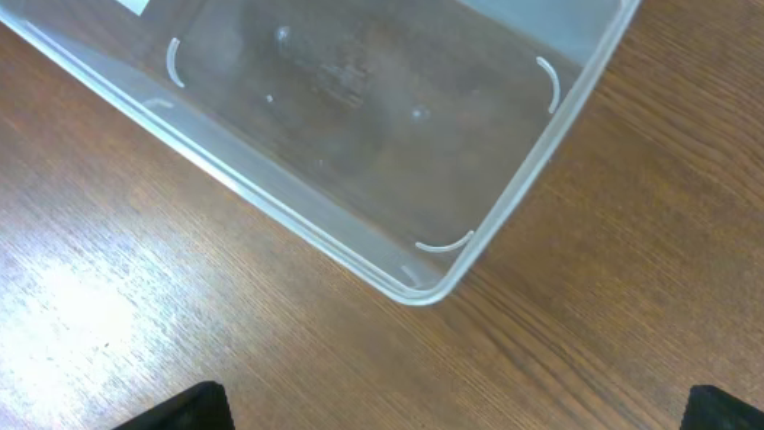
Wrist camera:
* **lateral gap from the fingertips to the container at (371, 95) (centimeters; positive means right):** -5.8
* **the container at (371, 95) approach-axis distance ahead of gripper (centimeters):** 26.7
